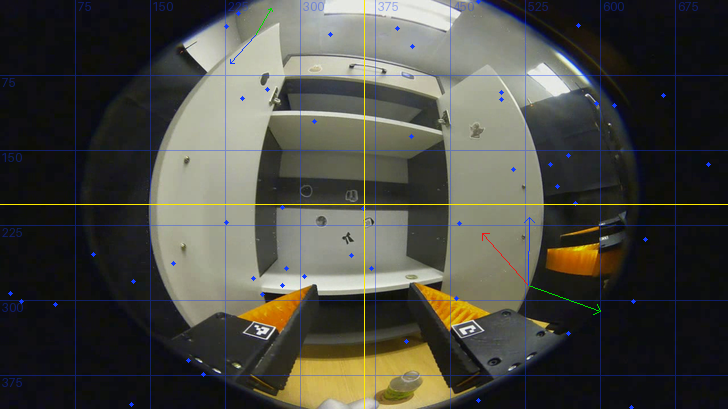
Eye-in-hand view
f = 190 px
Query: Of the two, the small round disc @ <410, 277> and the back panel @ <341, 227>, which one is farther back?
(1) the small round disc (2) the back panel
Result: 2
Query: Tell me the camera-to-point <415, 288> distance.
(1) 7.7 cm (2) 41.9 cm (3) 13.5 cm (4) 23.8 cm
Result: 3
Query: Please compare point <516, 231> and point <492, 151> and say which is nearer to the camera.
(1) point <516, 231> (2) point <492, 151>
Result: 1
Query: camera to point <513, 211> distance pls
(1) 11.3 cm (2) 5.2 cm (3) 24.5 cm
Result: 3
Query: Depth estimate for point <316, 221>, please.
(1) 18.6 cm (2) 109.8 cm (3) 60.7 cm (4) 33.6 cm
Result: 3
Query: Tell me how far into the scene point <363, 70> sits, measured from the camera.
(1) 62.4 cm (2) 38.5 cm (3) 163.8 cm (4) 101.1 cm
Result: 2
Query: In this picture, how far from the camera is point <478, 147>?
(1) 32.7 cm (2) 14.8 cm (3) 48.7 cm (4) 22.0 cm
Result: 1
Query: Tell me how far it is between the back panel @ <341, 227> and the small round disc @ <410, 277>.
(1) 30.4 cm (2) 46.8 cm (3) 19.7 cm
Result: 1
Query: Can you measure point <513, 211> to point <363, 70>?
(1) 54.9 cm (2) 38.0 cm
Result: 1
